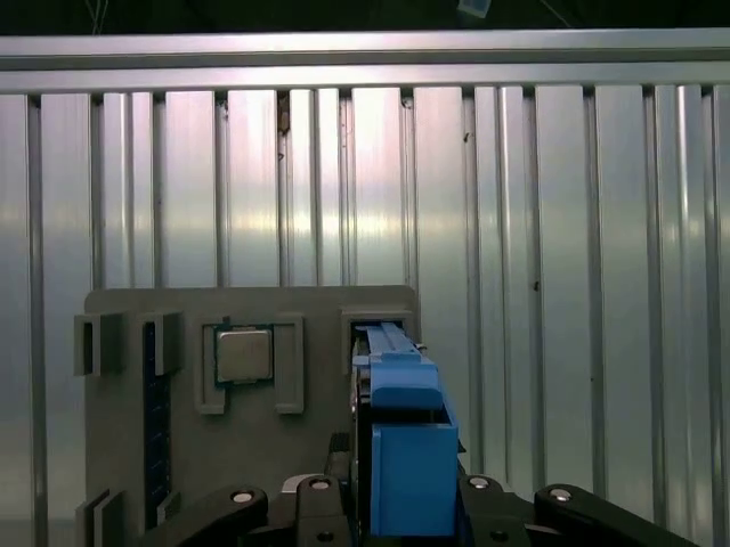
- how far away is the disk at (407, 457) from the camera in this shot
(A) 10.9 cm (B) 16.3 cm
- (A) 10.9 cm
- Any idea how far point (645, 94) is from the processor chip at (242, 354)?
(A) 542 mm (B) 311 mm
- (B) 311 mm
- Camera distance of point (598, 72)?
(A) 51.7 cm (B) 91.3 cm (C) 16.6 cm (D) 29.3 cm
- (D) 29.3 cm
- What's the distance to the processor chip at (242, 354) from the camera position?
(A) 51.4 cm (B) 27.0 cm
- (B) 27.0 cm
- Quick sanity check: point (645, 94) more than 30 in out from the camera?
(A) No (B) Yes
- (A) No
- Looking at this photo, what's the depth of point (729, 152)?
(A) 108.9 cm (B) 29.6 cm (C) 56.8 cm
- (B) 29.6 cm
